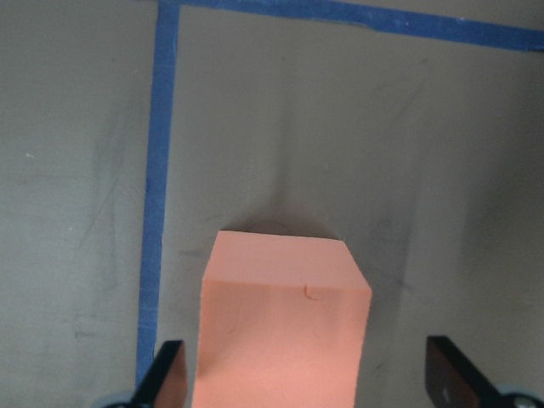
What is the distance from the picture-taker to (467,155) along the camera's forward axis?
0.617ft

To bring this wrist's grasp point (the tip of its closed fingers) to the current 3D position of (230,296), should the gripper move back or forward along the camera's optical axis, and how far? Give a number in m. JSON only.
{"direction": "back", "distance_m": 0.020}

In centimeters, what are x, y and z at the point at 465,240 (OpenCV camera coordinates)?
(9.6, 1.8, 19.8)

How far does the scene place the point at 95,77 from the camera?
0.18m

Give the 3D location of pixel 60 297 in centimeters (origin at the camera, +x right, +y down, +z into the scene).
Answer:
(-10.8, 4.7, 20.1)

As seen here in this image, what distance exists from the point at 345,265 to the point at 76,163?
0.13 m

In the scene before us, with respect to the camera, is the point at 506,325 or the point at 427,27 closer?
the point at 427,27

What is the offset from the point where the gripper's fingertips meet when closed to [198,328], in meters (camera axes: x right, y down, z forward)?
(-0.051, 0.007, 0.046)

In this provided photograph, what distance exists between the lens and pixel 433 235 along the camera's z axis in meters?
0.20

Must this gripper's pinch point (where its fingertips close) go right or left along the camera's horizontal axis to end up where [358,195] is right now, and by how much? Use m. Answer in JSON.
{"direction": "right", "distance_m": 0.029}

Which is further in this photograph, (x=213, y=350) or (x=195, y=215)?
(x=195, y=215)

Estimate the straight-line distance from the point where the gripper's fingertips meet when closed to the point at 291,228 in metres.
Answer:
0.06

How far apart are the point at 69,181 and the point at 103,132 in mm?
30

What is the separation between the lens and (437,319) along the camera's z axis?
8.16 inches

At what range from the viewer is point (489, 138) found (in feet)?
0.61

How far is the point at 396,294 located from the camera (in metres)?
0.20

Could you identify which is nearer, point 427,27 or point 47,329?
point 427,27

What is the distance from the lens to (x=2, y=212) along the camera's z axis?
0.19m

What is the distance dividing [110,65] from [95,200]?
2.49 inches

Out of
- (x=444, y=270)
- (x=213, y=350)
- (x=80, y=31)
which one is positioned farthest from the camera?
(x=444, y=270)

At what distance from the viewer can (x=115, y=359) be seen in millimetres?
209

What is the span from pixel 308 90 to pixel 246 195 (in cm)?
5.7

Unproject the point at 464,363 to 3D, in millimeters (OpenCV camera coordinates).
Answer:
(60, 49, 123)

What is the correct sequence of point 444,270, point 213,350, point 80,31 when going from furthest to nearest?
1. point 444,270
2. point 80,31
3. point 213,350

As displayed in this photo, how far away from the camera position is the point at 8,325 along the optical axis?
204 millimetres

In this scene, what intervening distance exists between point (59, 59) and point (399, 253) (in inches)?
7.23

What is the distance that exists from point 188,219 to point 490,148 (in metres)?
0.15
